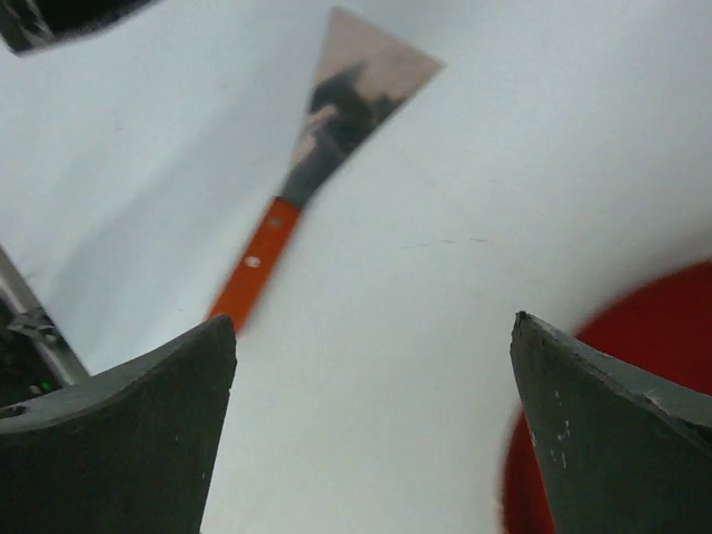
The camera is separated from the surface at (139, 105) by 0.362 m.
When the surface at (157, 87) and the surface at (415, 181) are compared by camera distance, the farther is the surface at (157, 87).
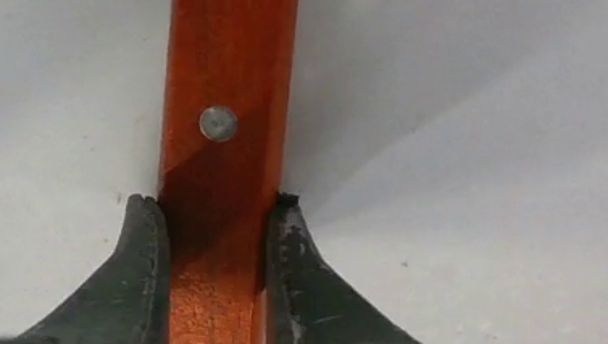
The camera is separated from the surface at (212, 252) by 0.111 m.
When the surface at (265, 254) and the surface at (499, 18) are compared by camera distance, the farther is the surface at (499, 18).
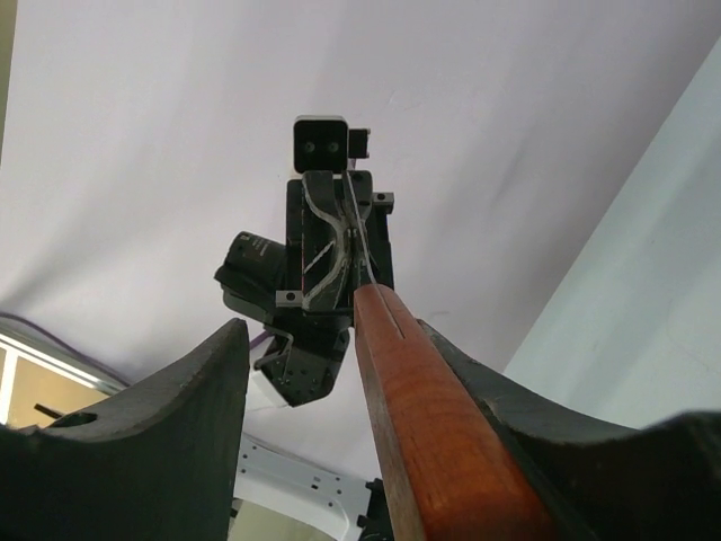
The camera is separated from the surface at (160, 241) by 0.828 m.
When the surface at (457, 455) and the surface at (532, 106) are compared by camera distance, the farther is the surface at (532, 106).
